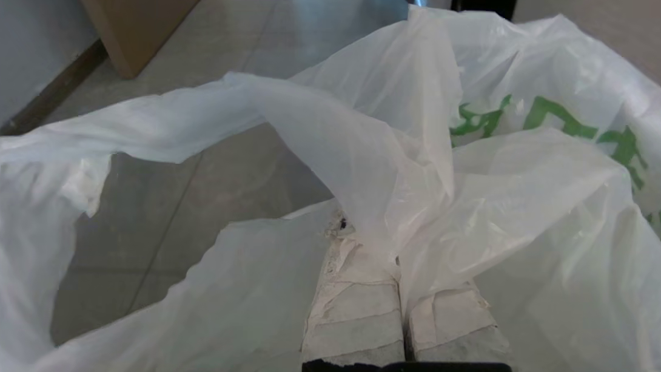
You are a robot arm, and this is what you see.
* **depth at the point at (142, 212):** 1.0 m
* **camera depth of the point at (287, 168):** 1.1 m
* **the point at (1, 38) distance from lens:** 1.2 m
* **line length the point at (287, 168) to the point at (1, 38):** 0.9 m
